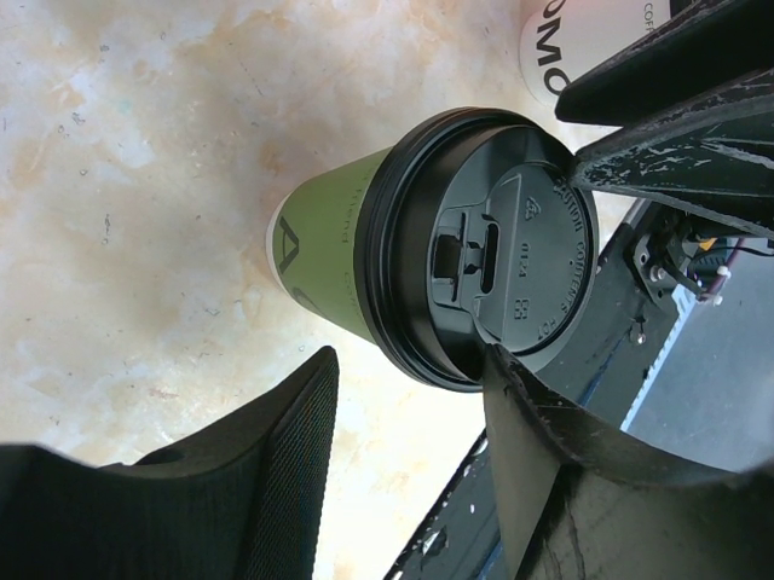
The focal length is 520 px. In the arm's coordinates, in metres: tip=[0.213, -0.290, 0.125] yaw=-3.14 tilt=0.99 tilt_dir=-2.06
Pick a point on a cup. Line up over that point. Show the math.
Cup: pixel (432, 242)
Spot straight below the gripper: (410, 357)
Offset right in the picture ~ -0.003 m
Offset up in the picture ~ 0.032 m
Picture right, in the arm's axes = (cos(yaw), sin(yaw)) = (cos(-3.14), sin(-3.14)) = (-1.000, -0.002)
Picture up, in the arm's axes = (-sin(yaw), cos(yaw)) = (0.002, -1.000)
Move = offset right * picture right + offset up * picture up = -0.003 * (-1.000, -0.002) + 0.032 * (0.002, -1.000) = (0.003, -0.032) m
New position = tip + move = (0.213, -0.290) + (0.003, -0.032) = (0.216, -0.322) m
Distance to move = sqrt(0.003**2 + (-0.032)**2) = 0.032 m
Lined up before the move (within 0.02 m)? 0.032 >= 0.02, so no
